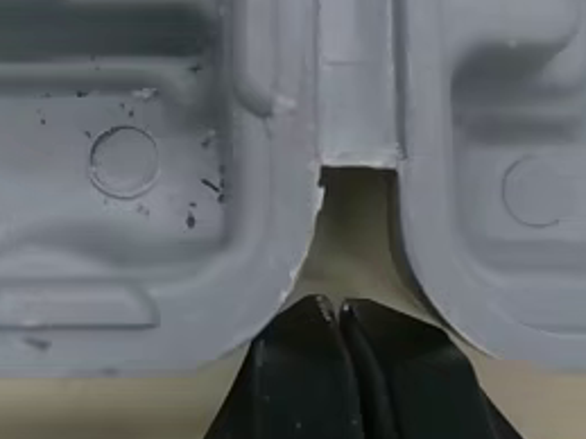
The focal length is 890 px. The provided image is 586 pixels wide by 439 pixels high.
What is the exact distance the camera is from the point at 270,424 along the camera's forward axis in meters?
0.072

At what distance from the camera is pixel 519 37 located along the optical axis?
0.295ft

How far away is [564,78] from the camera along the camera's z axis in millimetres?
100

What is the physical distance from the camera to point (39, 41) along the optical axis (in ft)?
0.320

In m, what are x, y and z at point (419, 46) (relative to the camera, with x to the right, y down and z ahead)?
(0.012, -0.017, 0.088)

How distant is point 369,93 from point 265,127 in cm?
1.1

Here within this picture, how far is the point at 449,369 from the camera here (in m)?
0.080

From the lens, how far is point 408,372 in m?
0.079

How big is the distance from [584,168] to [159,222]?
48 millimetres

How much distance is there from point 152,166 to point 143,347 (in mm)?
22

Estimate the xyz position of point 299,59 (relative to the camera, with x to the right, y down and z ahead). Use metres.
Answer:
(0.001, -0.015, 0.087)

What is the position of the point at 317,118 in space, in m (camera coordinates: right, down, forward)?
(0.002, -0.010, 0.087)

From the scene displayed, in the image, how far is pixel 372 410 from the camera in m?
0.077

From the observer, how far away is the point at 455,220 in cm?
8.8

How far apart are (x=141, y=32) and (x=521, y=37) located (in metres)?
0.039

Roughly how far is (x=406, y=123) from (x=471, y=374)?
2.5 cm

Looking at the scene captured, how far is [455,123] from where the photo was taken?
9.9 centimetres
